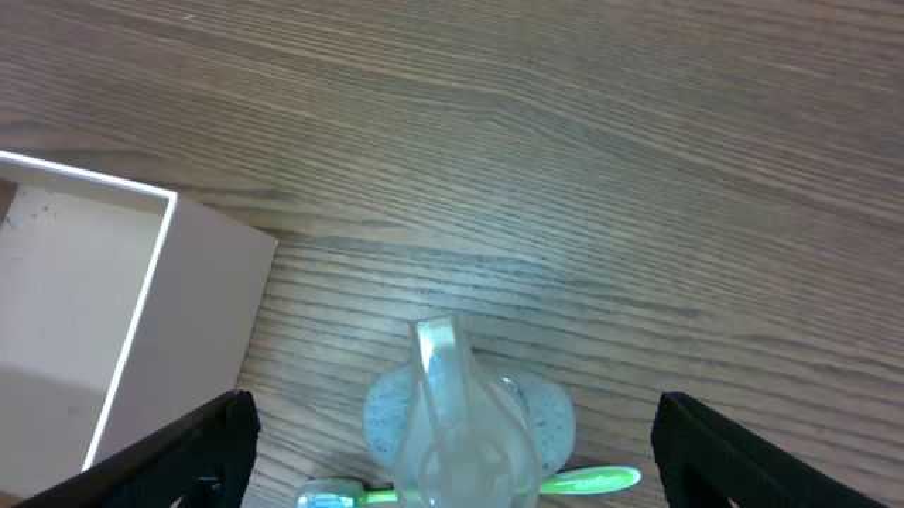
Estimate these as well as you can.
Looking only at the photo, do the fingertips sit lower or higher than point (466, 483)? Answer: Higher
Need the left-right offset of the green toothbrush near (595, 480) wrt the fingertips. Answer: 8.0 cm right
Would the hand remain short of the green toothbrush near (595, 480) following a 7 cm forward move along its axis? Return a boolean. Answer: True
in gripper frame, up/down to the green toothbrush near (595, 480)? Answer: 14.6 cm down
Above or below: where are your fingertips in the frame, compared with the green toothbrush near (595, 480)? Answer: Above
